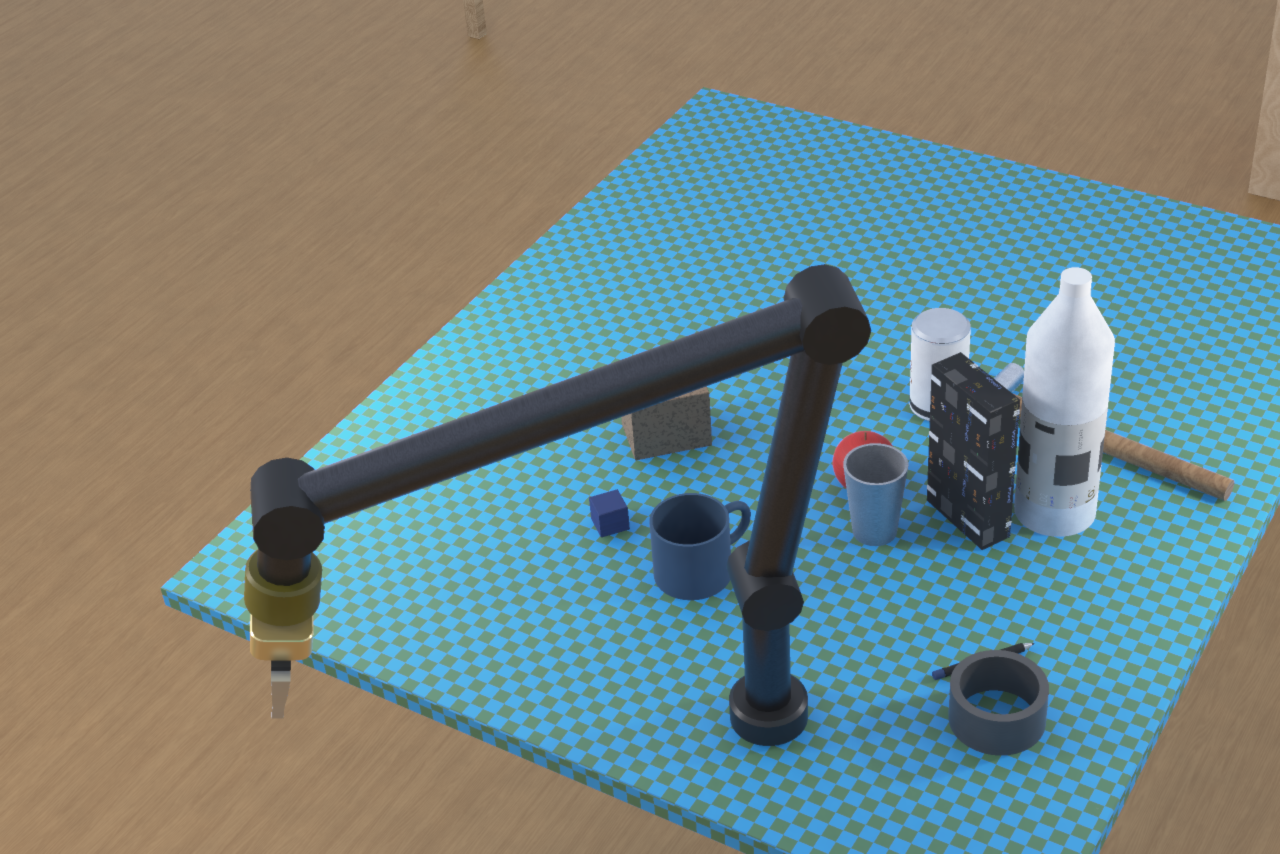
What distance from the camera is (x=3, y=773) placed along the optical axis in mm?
3196

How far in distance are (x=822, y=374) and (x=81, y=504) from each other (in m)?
2.379

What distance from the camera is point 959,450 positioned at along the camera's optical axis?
6.832ft

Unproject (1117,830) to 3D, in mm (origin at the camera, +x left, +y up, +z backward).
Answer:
(-717, -606, -2965)

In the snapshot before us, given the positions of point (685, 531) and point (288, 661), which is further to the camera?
point (685, 531)

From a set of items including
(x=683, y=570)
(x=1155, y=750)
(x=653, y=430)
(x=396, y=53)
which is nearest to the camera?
(x=683, y=570)

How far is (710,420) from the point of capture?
2261mm

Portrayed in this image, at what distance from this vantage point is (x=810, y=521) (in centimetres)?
217.3

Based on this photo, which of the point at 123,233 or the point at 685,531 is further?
the point at 123,233

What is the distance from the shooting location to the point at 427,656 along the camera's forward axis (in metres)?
2.049

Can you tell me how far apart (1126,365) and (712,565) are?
619 mm

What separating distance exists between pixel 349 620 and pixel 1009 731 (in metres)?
0.701

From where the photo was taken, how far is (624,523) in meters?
2.173

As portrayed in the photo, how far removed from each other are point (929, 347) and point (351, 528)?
26.79 inches

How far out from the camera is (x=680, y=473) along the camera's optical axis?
225.0cm

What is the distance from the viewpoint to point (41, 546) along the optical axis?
3623 mm

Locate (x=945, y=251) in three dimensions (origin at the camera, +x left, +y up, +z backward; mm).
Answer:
(-396, 228, -2560)
